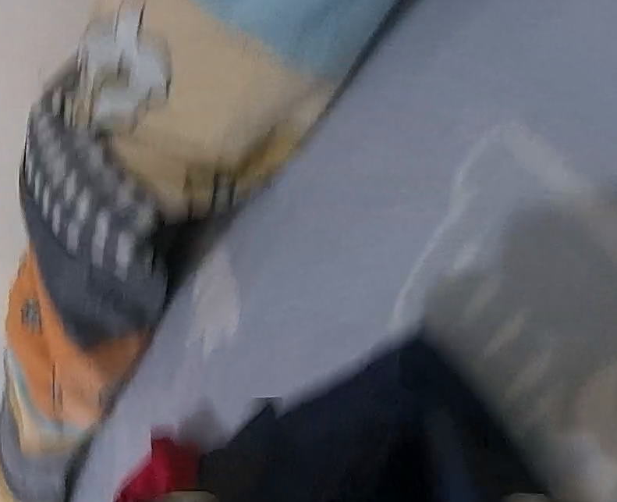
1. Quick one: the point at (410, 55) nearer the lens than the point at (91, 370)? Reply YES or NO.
YES.
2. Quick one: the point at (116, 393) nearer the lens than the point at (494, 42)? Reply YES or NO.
NO.
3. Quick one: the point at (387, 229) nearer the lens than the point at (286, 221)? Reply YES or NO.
YES.
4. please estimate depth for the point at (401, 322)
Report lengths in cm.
17.9 centimeters.
